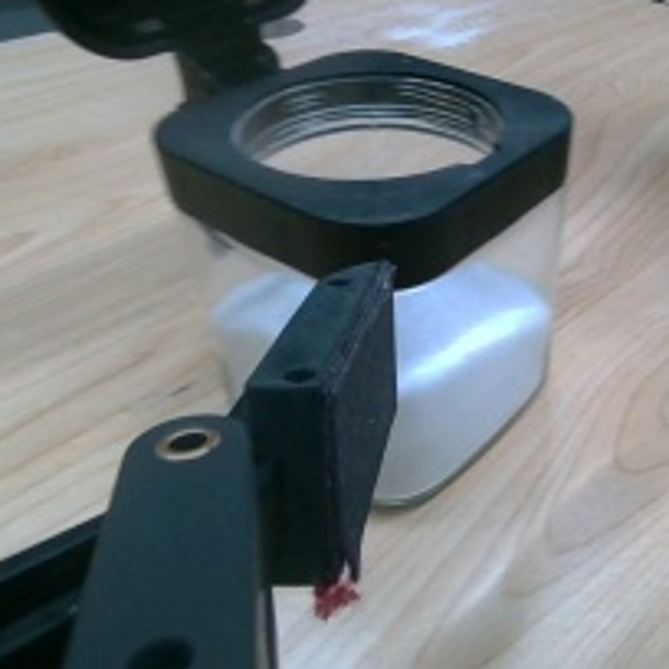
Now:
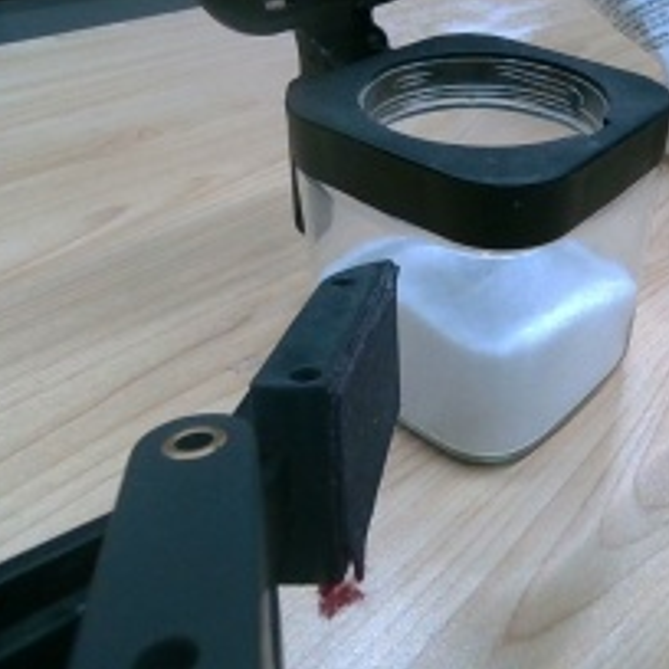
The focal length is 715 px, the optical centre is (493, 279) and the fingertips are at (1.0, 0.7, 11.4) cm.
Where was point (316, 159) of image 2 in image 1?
[187, 196]
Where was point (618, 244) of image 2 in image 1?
[522, 272]
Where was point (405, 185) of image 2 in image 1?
[272, 225]
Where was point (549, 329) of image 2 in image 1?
[448, 366]
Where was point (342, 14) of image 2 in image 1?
[226, 34]
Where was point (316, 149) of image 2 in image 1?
[185, 186]
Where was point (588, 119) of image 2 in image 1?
[488, 141]
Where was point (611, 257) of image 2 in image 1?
[521, 283]
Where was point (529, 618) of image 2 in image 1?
out of view
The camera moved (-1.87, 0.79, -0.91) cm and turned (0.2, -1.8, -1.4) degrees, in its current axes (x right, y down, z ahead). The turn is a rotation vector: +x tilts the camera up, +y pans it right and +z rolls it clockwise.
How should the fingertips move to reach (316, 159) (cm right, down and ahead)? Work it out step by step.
In image 1: (187, 196)
Lens distortion: small
With the camera's turn undone = (187, 196) rotated by (-0.2, 1.8, 1.4) degrees = (215, 192)
Disparity in x = 215 - 316 = -101 px
Pixels from centre = 215 - 493 = -278 px
Depth = (focal length · move right - pixels from centre · move ahead) / disparity = (715 · (-1.87) - (-278) · (-0.91)) / (-101) = (-1337.05 - 252.98) / (-101) = -1590.03 / (-101) = 15.7 cm
Right of the camera = (x - centre x) · depth / focal length = (316 - 493) · 15.7 / 715 = -3.9 cm
Down from the camera = (y - centre y) · depth / focal length = (159 - 279) · 15.7 / 715 = -2.6 cm
Offset = (right, down, depth) - fingertips = (-3.9, -2.6, 15.7) - (1.0, 0.7, 11.4) = (-4.9, -3.3, 4.3) cm
Between the fingers? no
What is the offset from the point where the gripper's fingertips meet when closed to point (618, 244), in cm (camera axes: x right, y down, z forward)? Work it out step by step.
In image 1: (522, 272)
Lens distortion: small
With the camera's turn undone = (522, 272) rotated by (-0.2, 1.8, 1.4) degrees = (545, 275)
Disparity in x = 545 - 618 = -73 px
Pixels from centre = 545 - 493 = 52 px
Depth = (focal length · move right - pixels from centre · move ahead) / disparity = (715 · (-1.87) - 52 · (-0.91)) / (-73) = (-1337.05 - (-47.32)) / (-73) = -1289.73 / (-73) = 17.7 cm
Right of the camera = (x - centre x) · depth / focal length = (618 - 493) · 17.7 / 715 = 3.1 cm
Down from the camera = (y - centre y) · depth / focal length = (244 - 279) · 17.7 / 715 = -0.9 cm
Offset = (right, down, depth) - fingertips = (3.1, -0.9, 17.7) - (1.0, 0.7, 11.4) = (2.1, -1.6, 6.3) cm
Between the fingers? no
